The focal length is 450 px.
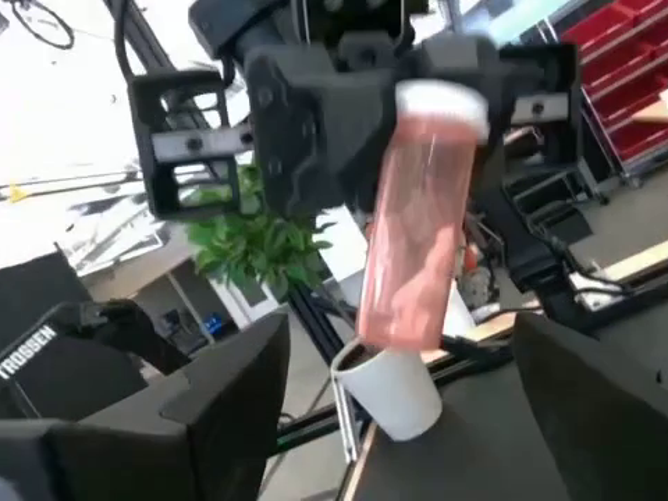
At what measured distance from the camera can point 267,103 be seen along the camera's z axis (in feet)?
0.53

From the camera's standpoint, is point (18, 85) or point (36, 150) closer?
point (18, 85)

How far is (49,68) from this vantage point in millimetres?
2593

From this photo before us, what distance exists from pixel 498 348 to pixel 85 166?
3.44 metres

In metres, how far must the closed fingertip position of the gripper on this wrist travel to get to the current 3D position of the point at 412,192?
0.03

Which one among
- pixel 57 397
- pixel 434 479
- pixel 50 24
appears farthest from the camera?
pixel 50 24

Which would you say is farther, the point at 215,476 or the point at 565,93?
the point at 565,93

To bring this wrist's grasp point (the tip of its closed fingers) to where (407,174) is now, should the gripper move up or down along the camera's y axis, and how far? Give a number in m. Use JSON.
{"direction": "up", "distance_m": 0.038}

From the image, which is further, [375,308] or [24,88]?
[24,88]

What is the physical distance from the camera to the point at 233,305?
4.61 metres

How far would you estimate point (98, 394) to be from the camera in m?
2.10

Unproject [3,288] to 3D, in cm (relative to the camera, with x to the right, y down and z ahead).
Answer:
(-141.0, 16.4, 197.3)

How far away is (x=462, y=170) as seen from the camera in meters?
0.11

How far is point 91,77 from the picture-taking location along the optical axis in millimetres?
2869

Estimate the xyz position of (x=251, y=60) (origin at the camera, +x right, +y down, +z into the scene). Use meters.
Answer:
(-0.029, -0.068, 0.161)

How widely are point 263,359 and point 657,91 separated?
180.71 inches

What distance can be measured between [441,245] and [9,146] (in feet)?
10.85

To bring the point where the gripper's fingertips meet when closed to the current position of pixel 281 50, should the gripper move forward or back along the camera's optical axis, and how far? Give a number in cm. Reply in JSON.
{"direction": "forward", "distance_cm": 5.8}

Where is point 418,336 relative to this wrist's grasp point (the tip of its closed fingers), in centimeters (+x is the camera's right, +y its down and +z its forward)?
(0.6, 0.3, 0.7)

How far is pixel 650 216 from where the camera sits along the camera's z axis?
9.975 feet

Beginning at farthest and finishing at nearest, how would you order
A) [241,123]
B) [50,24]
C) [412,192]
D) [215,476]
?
[50,24], [241,123], [412,192], [215,476]

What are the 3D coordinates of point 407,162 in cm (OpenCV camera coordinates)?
(1.8, -2.2, 11.2)

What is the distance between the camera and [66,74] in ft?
8.90

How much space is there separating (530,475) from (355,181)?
1.431 ft

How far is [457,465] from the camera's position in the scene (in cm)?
52.3

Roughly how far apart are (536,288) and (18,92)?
9.684 ft
